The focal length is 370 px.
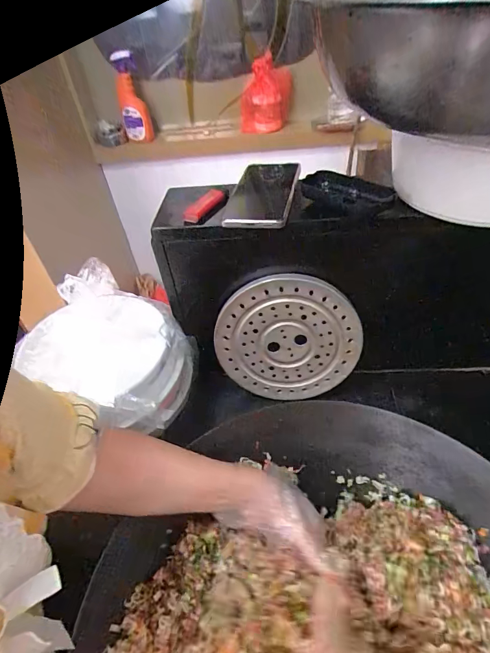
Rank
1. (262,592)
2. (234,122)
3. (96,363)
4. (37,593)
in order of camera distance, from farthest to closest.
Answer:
(234,122) → (96,363) → (262,592) → (37,593)

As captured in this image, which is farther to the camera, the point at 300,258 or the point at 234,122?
the point at 234,122

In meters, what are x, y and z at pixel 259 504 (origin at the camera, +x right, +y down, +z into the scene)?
(0.017, 0.204, 0.425)

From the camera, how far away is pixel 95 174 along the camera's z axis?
1493 mm

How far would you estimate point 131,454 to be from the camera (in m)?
0.411

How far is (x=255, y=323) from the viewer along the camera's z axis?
0.521 meters

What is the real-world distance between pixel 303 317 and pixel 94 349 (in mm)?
279

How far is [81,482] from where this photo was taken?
1.140ft

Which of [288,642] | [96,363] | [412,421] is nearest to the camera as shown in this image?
[288,642]

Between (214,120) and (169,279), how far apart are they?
122.2 cm

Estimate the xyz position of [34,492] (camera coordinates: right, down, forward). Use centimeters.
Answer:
(-18.6, 14.6, 32.6)

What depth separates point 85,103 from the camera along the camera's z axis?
1325mm

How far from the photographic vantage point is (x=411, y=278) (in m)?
0.500

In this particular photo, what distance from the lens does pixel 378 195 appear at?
0.430 m

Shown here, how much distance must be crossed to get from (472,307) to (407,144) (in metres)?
0.241

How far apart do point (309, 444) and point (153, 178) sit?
131.1cm

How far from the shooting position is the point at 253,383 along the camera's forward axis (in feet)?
1.892

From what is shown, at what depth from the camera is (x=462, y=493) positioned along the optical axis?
0.489 metres

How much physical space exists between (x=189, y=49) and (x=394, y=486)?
2.641 meters

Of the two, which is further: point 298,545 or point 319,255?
point 319,255

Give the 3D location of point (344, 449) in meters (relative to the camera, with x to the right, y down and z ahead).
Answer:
(0.151, 0.187, 0.563)

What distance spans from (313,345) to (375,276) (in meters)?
0.128
